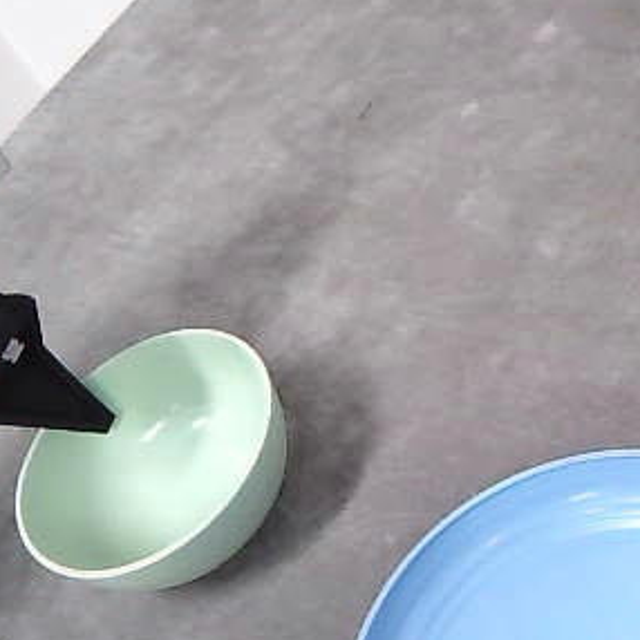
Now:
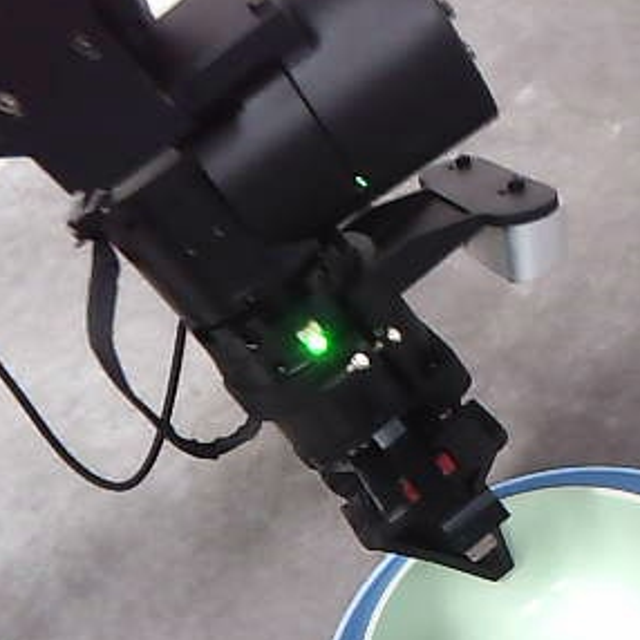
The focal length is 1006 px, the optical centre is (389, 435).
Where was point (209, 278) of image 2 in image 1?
moved
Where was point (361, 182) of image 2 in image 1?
moved
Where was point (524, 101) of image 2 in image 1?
[547, 39]
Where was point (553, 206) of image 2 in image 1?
moved
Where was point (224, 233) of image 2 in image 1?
moved
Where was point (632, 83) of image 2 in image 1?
out of view
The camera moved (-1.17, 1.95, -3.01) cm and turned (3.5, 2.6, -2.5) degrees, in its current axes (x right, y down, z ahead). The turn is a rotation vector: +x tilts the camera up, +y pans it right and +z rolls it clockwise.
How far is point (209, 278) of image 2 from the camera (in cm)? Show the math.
In image 1: it moved, so can't triangulate
Depth ≈ 27.6 cm
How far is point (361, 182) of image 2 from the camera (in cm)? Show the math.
In image 1: it moved, so can't triangulate
Depth ≈ 26.7 cm
